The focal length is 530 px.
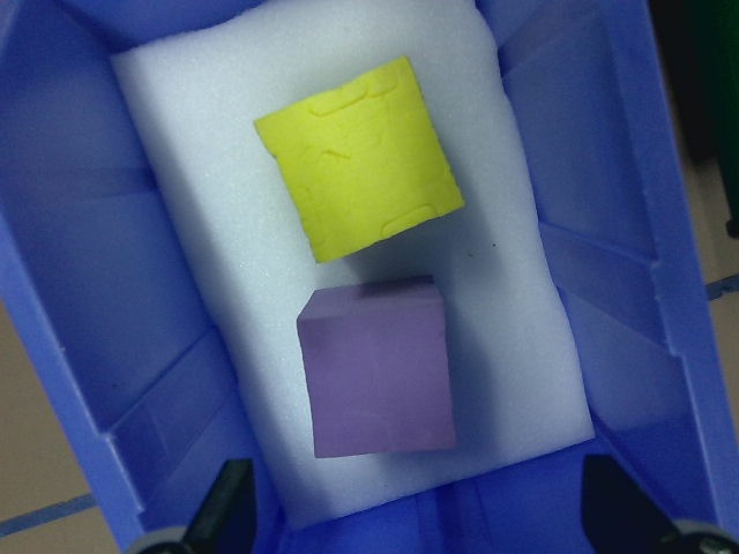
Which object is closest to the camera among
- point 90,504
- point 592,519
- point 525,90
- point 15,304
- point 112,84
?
point 592,519

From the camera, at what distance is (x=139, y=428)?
18.9cm

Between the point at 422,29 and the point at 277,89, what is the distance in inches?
2.83

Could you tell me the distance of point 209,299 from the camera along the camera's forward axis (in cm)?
26.9

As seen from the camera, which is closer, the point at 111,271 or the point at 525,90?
the point at 111,271

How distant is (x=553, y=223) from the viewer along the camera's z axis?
24.1 cm

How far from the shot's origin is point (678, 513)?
8.01 inches

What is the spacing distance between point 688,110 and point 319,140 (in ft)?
0.66

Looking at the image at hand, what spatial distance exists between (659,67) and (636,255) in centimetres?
5.5

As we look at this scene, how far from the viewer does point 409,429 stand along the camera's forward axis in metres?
0.22

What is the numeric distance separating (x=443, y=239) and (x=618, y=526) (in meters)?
0.16

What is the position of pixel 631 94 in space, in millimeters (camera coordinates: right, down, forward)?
(71, -51, 148)

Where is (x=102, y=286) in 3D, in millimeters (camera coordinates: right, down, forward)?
(-99, 3, 194)

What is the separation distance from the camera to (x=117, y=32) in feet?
0.78

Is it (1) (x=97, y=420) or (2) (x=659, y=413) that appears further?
(2) (x=659, y=413)

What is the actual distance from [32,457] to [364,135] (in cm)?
29.4

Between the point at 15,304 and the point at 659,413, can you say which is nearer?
the point at 15,304

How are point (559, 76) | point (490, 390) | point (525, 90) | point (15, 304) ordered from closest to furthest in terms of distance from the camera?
point (15, 304), point (559, 76), point (525, 90), point (490, 390)

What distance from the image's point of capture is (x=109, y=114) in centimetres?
23.4

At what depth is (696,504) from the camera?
18.5 centimetres

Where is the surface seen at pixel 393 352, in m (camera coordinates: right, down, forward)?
(0.007, 0.030, 0.211)

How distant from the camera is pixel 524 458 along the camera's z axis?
0.28m

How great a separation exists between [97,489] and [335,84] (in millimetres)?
191
